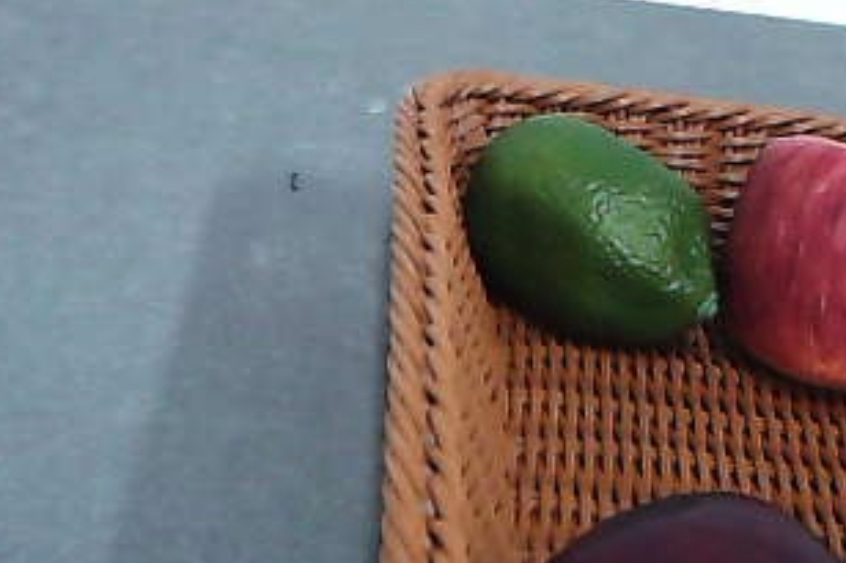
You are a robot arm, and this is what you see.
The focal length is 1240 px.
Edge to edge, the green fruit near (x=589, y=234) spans 2 in.
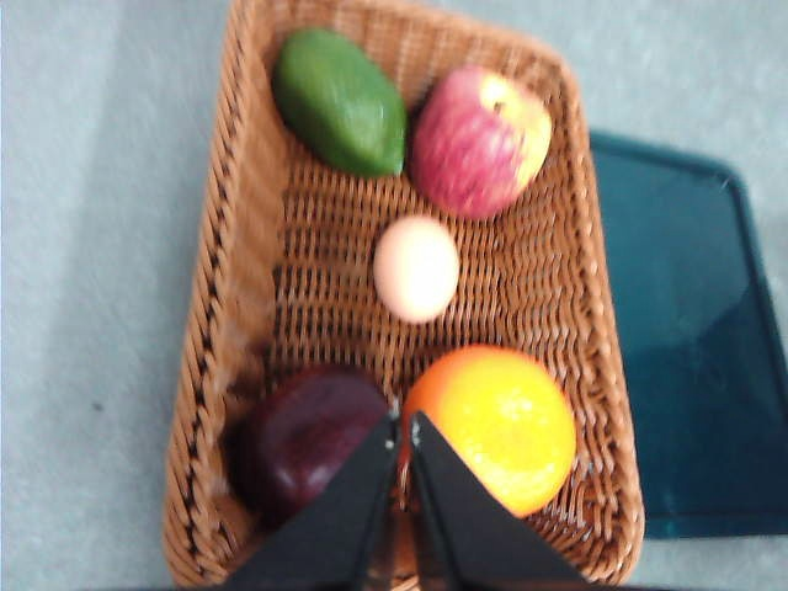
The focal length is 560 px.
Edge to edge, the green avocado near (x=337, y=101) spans 2 in.
